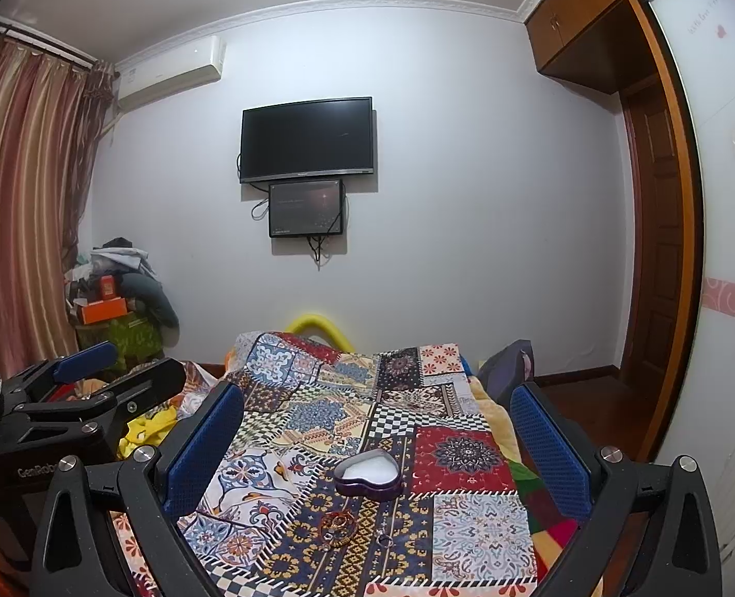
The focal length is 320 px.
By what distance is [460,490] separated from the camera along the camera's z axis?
379 millimetres

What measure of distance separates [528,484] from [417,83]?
1879 millimetres

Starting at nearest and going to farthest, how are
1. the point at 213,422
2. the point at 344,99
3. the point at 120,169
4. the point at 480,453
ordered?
1. the point at 213,422
2. the point at 480,453
3. the point at 344,99
4. the point at 120,169

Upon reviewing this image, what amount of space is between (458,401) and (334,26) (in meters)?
2.107

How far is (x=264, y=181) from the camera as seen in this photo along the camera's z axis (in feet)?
5.139

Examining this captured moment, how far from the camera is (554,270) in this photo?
5.499 ft

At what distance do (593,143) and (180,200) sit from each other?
2.651 meters

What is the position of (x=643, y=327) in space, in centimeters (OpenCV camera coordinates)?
(176.7, 18.7, 146.9)

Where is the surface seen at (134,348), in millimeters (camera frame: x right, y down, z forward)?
(-1331, 285, 1450)

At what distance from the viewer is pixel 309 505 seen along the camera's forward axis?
38.3cm

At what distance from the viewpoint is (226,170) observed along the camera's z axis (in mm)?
1615

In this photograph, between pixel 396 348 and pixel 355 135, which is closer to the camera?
pixel 355 135

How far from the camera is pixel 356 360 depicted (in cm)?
108.7

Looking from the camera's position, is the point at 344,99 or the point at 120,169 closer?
the point at 344,99

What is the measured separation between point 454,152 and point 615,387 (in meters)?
1.874

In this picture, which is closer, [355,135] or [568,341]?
[355,135]

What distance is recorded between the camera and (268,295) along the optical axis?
1.743 metres

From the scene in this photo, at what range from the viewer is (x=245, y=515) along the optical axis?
322mm

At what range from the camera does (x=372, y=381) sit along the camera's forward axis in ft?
3.203

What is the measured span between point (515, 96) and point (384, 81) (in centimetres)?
79.6

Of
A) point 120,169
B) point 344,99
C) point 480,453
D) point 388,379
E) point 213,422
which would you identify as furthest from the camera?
point 120,169

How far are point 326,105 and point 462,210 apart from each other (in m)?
0.935

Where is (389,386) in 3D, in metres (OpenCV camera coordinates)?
(0.067, 0.267, 0.945)
